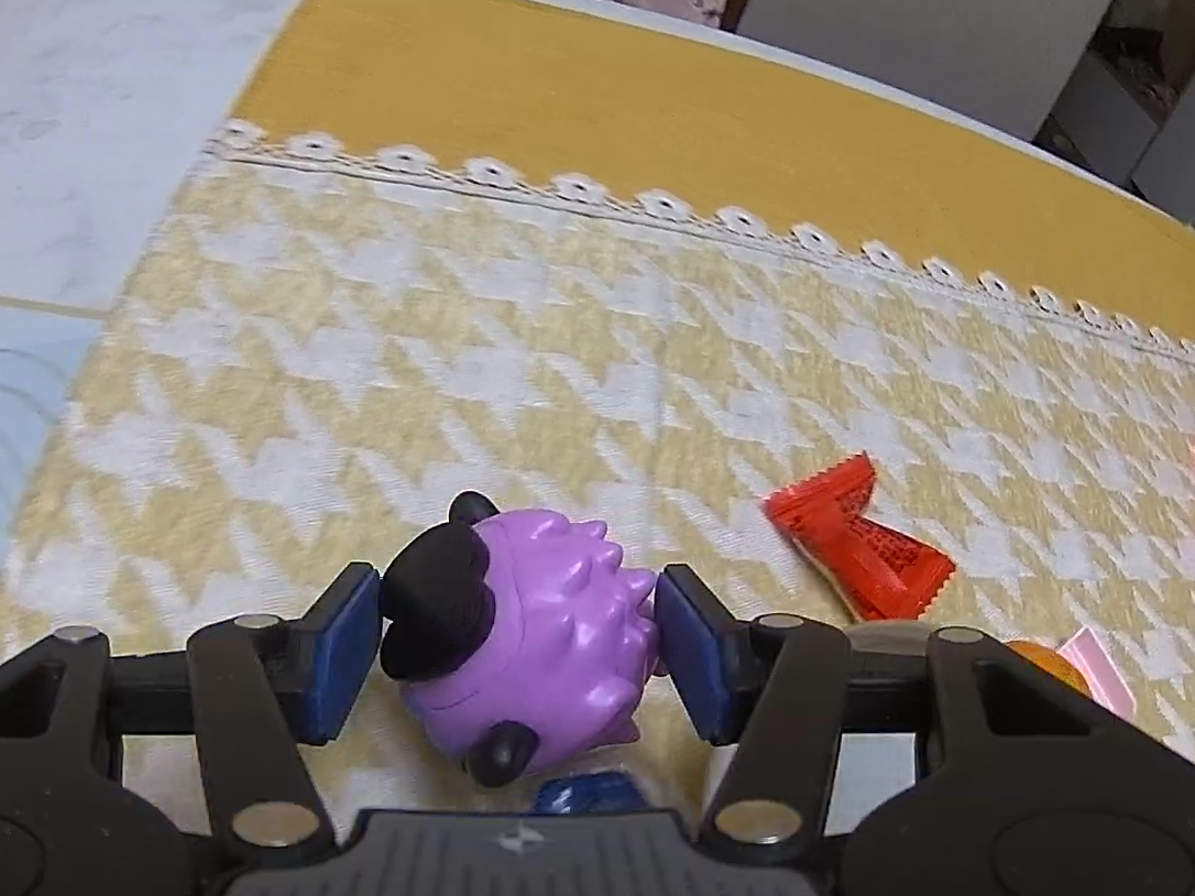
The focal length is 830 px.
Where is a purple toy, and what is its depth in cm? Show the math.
Pixel: (523, 642)
Edge pixels: (391, 620), (647, 676)
Size in pixels = sqrt((647 - 391)**2 + (676 - 620)**2) = 262 px
True size ~ 4.5 cm
Distance from the camera = focal length * true size / size in pixels = 830 * 4.5 / 262 = 14.3 cm
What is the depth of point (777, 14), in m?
1.093
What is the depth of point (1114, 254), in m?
0.418
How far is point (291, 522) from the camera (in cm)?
20.6
